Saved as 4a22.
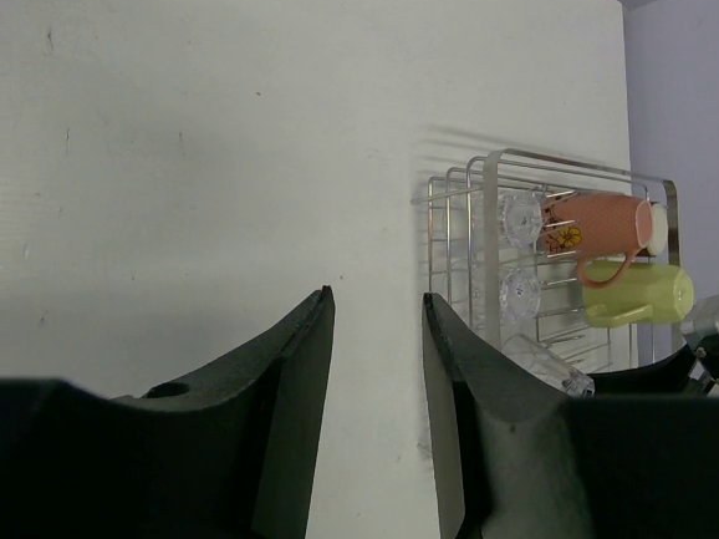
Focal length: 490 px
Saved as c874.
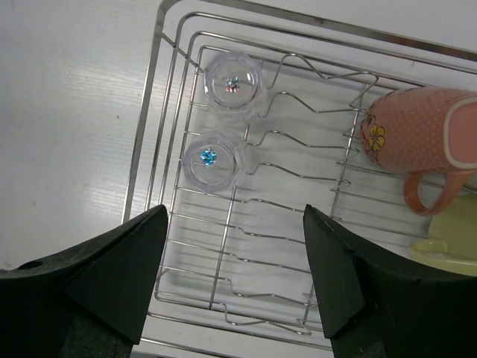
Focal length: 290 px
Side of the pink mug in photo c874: right.
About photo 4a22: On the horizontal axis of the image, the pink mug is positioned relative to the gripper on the right.
